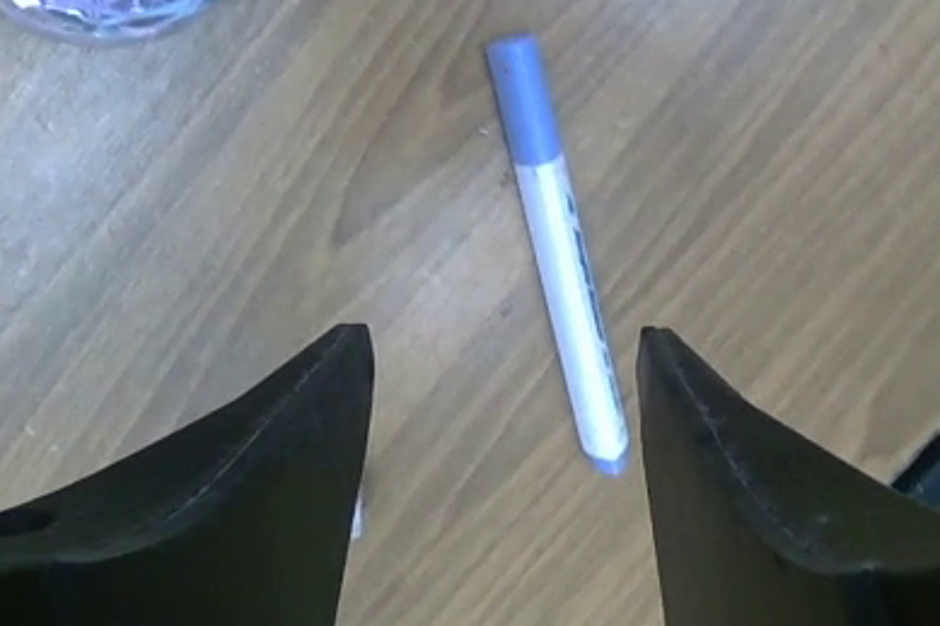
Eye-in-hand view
Q1. How much do the fingers need to go left or right to get in line with the blue cap near 523,95?
A1. 0.2 cm to the right

Q2. In gripper-forward terms, how far away is the blue cap near 523,95 from the tips?
A2. approximately 8.8 cm

